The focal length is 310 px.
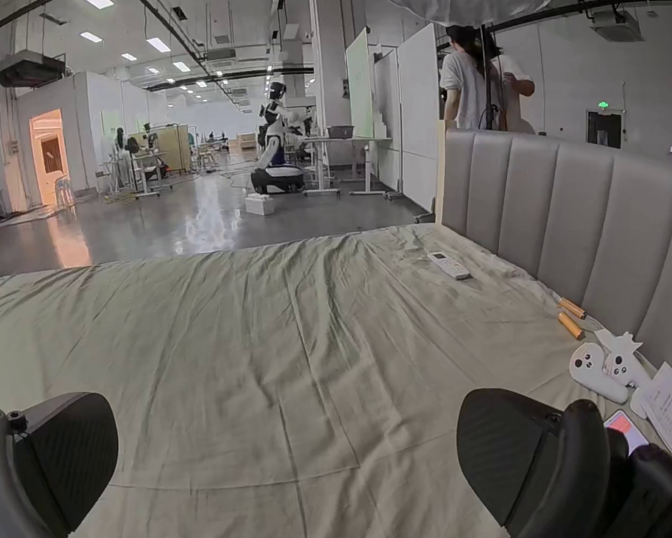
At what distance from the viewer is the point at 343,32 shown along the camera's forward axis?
4726mm

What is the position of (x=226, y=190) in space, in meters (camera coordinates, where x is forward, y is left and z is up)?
(4.552, 1.745, 1.263)

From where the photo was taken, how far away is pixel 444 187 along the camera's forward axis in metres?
1.048

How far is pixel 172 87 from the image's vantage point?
5.545 m

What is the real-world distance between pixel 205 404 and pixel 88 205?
20.340ft

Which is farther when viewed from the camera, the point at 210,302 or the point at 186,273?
the point at 186,273

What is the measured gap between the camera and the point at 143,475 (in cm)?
26.9

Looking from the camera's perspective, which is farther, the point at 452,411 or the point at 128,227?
the point at 128,227

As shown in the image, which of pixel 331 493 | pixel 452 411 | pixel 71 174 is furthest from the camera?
pixel 71 174

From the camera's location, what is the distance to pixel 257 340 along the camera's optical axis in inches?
21.24

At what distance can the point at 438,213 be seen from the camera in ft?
3.669

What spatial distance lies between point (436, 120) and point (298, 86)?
511.5cm

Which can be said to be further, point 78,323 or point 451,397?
point 78,323

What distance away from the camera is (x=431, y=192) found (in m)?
2.714

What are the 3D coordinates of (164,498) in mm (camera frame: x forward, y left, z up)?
(249, 182, -273)

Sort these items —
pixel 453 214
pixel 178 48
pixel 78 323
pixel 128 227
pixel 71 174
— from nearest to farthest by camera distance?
1. pixel 78 323
2. pixel 453 214
3. pixel 128 227
4. pixel 71 174
5. pixel 178 48

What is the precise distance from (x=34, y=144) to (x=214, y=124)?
14.708ft

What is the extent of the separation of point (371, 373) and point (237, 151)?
680.2cm

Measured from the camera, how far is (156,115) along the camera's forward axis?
5634 mm

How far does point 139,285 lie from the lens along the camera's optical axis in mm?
718

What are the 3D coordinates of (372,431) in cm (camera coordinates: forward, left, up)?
(36.9, -5.3, -21.4)

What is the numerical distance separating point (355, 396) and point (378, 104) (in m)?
4.020

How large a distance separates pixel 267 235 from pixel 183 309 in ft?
6.542
